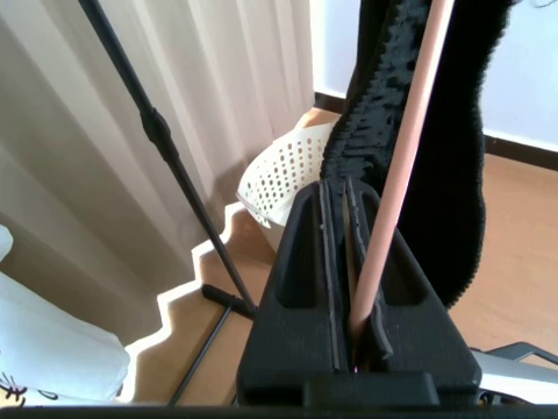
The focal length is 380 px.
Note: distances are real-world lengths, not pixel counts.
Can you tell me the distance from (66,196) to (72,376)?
376 millimetres

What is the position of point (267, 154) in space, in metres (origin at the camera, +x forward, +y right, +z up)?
(1.245, -0.032, 0.181)

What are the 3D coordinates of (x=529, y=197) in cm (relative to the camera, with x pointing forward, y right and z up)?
(132.1, 93.2, 4.5)

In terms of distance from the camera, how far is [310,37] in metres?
1.55

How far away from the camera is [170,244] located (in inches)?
45.77

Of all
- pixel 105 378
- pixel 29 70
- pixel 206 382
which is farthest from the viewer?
pixel 206 382

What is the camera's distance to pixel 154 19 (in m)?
0.84

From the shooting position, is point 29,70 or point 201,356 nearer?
point 29,70

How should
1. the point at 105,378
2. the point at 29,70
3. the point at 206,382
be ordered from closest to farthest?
the point at 29,70 → the point at 105,378 → the point at 206,382

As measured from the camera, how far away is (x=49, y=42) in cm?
72.3

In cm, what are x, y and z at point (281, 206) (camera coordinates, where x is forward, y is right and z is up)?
(137.3, 1.6, 1.0)

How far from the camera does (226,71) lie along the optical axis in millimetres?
1130

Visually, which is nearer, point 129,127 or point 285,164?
point 129,127

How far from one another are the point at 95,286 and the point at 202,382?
46.0cm

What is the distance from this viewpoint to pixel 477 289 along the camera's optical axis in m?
1.16

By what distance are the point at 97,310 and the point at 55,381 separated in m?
0.30

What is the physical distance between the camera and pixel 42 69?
63.7 cm

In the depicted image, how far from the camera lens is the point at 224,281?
4.394 feet

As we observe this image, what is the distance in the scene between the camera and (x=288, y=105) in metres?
1.58

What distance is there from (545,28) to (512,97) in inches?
9.81

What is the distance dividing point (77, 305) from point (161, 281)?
36.8cm

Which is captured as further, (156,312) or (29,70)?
(156,312)

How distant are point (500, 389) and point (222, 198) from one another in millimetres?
998
